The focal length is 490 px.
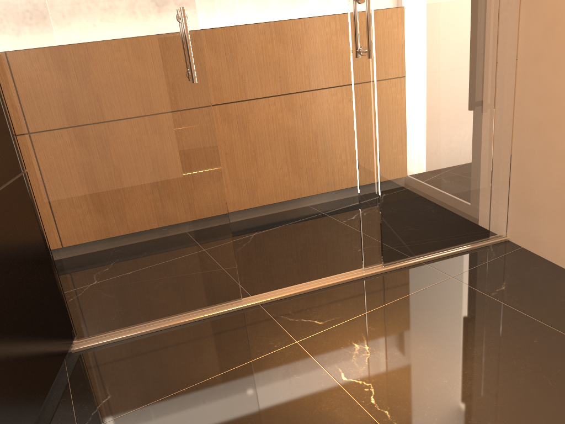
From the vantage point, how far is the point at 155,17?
2133 mm

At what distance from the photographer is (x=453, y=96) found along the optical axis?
105 inches

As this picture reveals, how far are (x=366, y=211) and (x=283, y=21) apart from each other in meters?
1.61

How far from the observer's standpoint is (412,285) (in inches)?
107

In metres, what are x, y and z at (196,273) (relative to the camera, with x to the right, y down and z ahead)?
(-0.45, 0.32, 2.57)

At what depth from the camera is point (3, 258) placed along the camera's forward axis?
1888 mm

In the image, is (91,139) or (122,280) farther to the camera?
(122,280)

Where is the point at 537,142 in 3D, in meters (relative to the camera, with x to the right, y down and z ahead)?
(1.41, -0.39, 2.71)

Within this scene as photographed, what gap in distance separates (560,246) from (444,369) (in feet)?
3.83

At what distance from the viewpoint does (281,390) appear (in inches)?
80.3

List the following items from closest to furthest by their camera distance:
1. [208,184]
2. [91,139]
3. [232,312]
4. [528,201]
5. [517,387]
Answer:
[517,387], [91,139], [208,184], [232,312], [528,201]

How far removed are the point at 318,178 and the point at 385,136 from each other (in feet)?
4.49

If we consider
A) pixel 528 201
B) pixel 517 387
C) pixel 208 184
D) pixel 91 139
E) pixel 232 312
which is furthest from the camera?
pixel 528 201

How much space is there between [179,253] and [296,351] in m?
0.78

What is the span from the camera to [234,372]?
2.18m

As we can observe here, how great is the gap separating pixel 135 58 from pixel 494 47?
1872mm

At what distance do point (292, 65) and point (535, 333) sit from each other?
239 centimetres

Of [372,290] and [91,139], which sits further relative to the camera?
[372,290]

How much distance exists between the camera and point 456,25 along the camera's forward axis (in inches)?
99.9

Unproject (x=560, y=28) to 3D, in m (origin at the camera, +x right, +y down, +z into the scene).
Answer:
(1.37, -0.90, 2.41)

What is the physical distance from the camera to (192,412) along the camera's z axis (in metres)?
1.98

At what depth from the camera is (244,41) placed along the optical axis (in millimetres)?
3449

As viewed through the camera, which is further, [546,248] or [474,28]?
[546,248]
